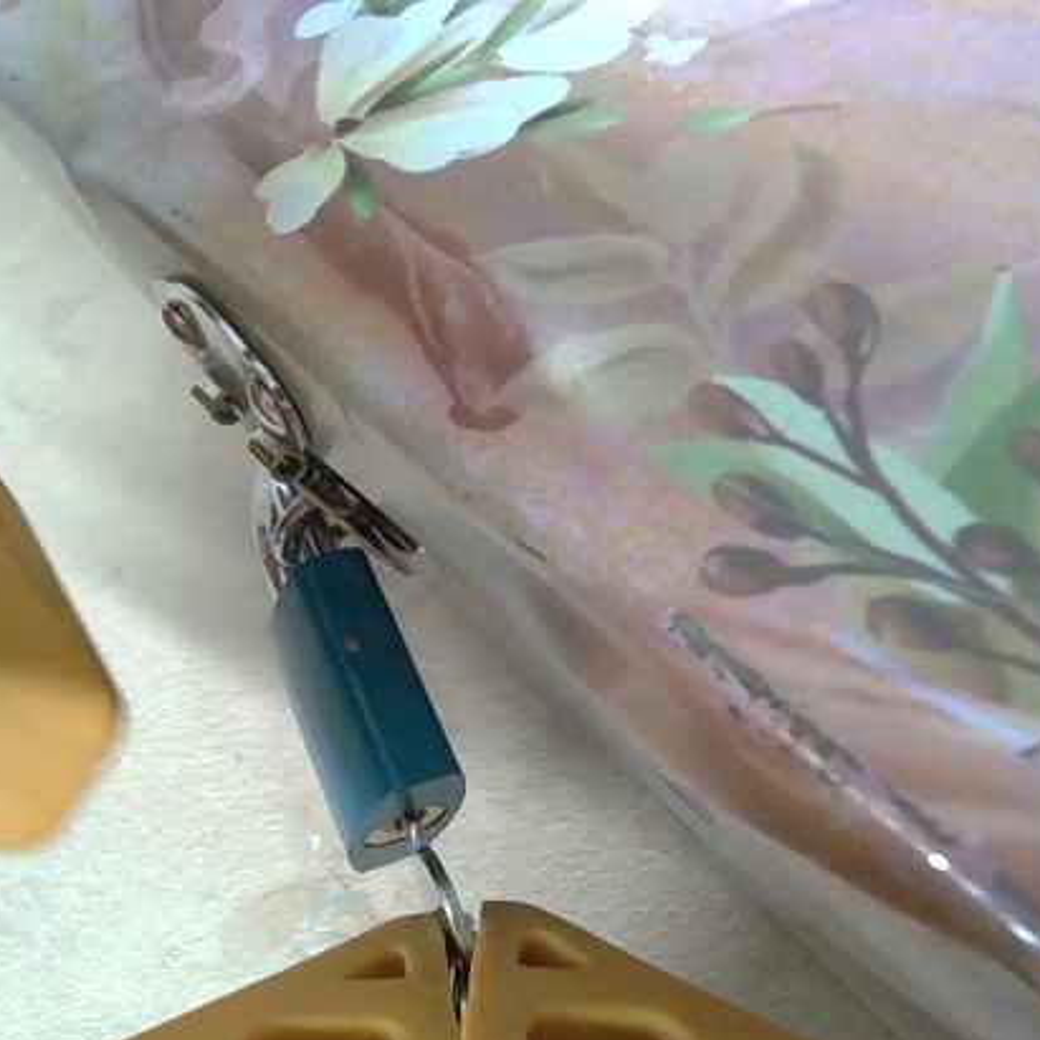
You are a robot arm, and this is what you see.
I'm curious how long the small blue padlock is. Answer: 1.1 in.
